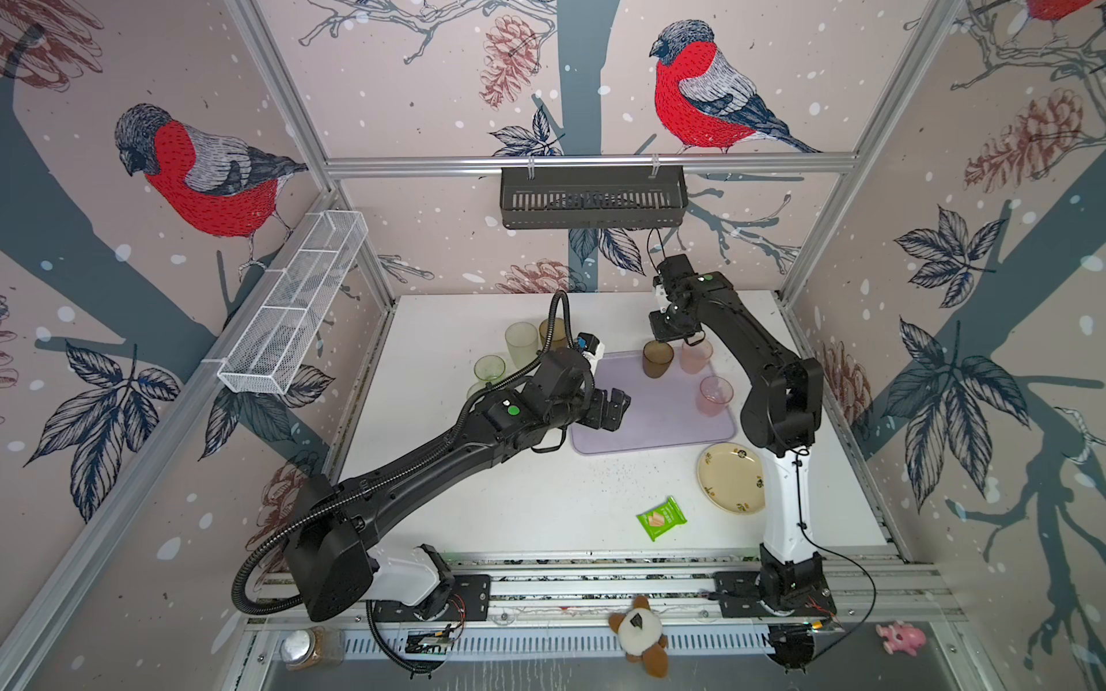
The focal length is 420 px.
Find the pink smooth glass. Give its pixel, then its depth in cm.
(710, 402), 92.2 cm
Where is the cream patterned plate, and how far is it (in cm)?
(730, 475), 87.3 cm
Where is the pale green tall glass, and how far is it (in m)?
(527, 344), 0.980 m
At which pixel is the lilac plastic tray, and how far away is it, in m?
(666, 414), 0.996 m
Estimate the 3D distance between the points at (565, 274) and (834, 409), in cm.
78.2
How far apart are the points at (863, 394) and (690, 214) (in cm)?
58.2
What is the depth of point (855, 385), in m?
0.98
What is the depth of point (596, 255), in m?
1.17
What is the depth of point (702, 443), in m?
0.93
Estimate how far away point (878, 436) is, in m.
0.91
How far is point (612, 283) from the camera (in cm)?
124.0
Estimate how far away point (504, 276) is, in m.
1.22
